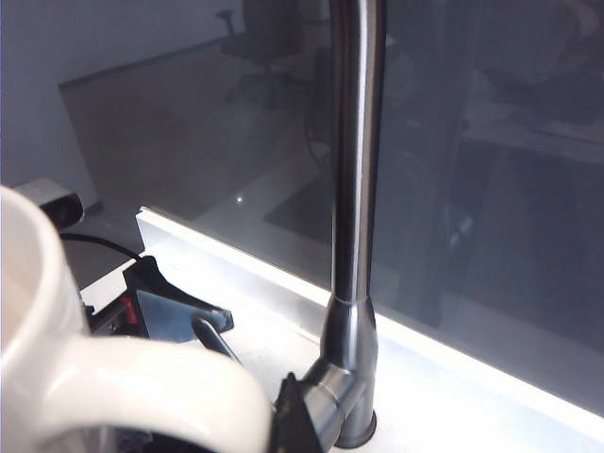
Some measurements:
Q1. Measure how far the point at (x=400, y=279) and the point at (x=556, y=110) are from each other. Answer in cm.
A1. It comes to 16.9 cm.

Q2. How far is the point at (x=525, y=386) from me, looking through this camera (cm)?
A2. Roughly 31.7 cm from the viewpoint.

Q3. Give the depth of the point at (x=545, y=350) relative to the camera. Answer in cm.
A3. 29.9 cm or so.

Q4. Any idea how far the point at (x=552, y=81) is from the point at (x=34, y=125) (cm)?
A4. About 61.8 cm, straight-line.

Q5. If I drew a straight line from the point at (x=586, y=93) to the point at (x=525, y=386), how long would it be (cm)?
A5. Around 21.3 cm, point to point.

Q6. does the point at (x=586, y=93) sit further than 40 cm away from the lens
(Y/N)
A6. N.

